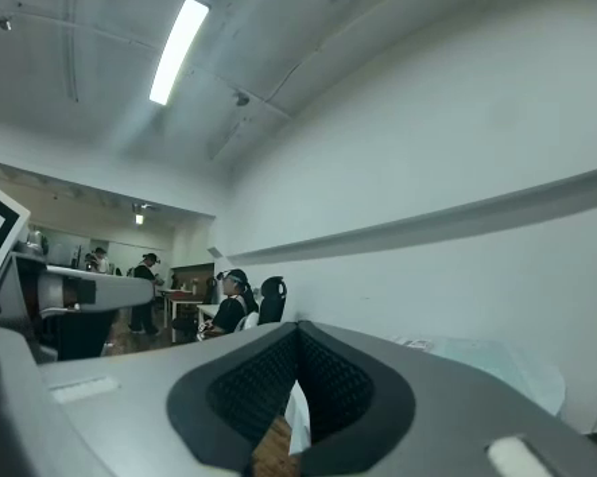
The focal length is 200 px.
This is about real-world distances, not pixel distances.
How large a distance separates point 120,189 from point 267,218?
2.176 meters

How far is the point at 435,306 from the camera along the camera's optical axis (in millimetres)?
1076

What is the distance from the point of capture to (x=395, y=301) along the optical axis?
1281 mm

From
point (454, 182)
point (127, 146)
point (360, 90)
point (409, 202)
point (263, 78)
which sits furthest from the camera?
point (127, 146)

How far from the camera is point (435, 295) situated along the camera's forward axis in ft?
3.570

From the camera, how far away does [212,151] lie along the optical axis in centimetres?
320.3

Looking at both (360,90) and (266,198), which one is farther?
(266,198)

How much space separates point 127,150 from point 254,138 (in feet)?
6.439

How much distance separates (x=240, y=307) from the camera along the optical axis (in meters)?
1.564

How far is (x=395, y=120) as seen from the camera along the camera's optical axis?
127.8 centimetres

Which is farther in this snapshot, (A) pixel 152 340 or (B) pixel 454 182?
(A) pixel 152 340

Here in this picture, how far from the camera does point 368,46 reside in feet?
4.450

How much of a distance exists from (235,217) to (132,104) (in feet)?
7.306

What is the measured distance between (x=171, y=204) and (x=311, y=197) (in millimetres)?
2224

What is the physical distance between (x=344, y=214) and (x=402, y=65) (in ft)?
4.536

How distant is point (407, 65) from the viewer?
1.204m

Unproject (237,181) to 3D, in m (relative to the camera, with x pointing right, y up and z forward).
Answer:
(-1.020, 0.954, 3.254)

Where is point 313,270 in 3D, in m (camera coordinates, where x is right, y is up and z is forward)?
(0.139, -0.299, 1.906)

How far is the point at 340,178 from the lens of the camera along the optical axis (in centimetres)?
161.1

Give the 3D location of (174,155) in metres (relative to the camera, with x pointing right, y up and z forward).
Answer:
(-2.005, 1.311, 2.833)

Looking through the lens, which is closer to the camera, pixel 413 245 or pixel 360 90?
pixel 413 245

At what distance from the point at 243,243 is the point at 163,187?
1.514 m

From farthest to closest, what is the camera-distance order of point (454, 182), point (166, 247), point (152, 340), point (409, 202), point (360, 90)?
point (166, 247), point (152, 340), point (360, 90), point (409, 202), point (454, 182)
